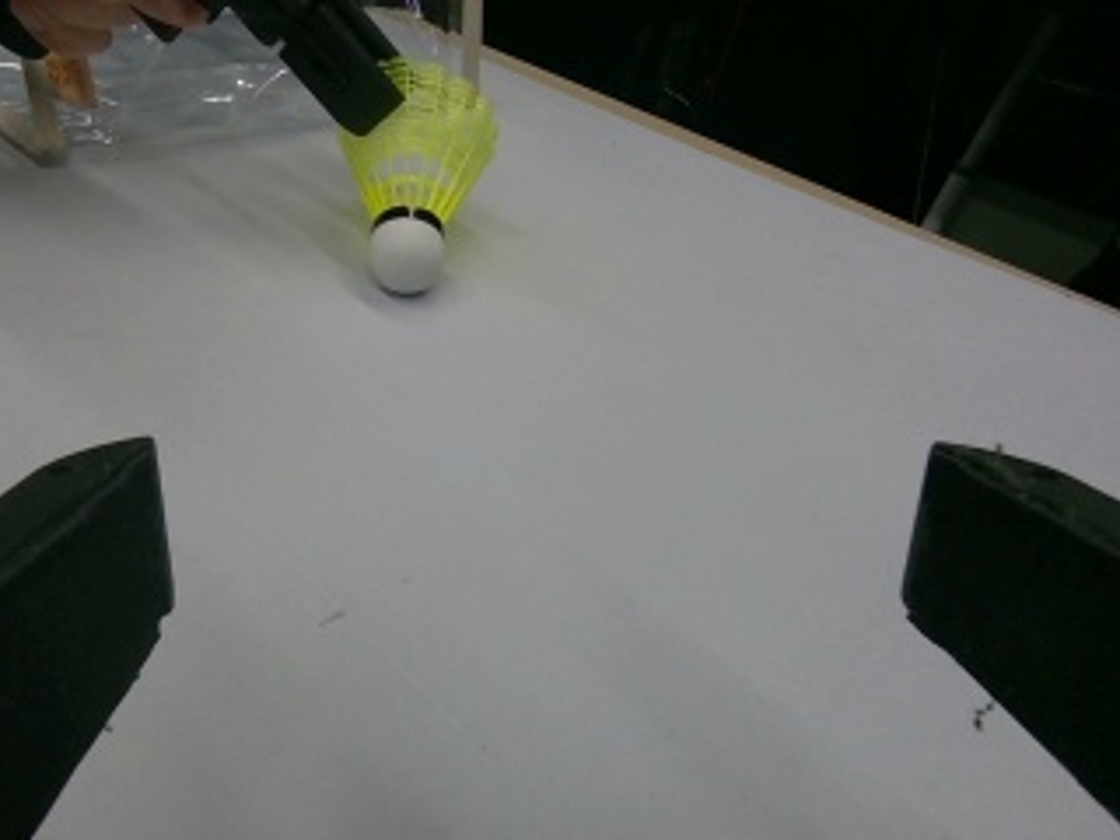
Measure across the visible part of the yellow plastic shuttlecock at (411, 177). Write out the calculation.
Real size ≈ 4.8 cm
Endpoints: (345, 148), (460, 198)
Size in the image = √((460 - 345)² + (198 - 148)²) = 125 px
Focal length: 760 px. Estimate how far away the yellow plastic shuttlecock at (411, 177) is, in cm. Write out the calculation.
Depth = focal length × real size / size in the image = 760 × 4.8 / 125 = 29.2 cm
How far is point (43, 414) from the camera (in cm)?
19.7
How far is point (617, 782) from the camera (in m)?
0.14
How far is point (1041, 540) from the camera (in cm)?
7.5
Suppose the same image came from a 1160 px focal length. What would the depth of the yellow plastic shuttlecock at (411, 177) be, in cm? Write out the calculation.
Depth = focal length × real size / size in the image = 1160 × 4.8 / 125 = 44.5 cm
